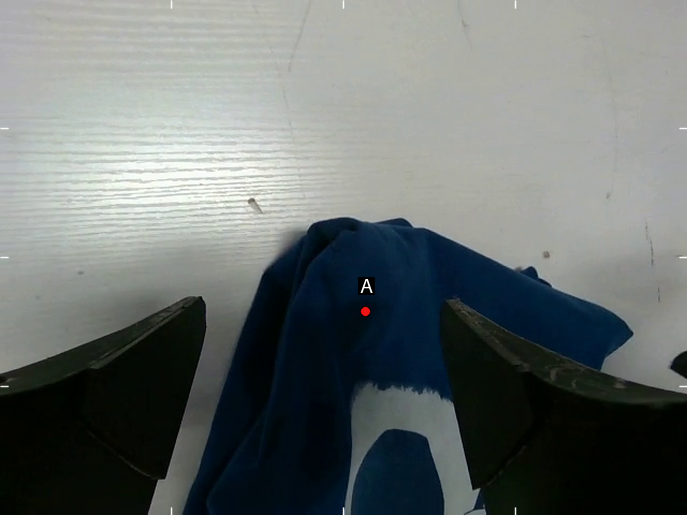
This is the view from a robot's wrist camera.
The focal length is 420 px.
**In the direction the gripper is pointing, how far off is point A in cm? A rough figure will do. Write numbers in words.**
two centimetres

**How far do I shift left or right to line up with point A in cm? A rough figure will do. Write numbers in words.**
two centimetres right

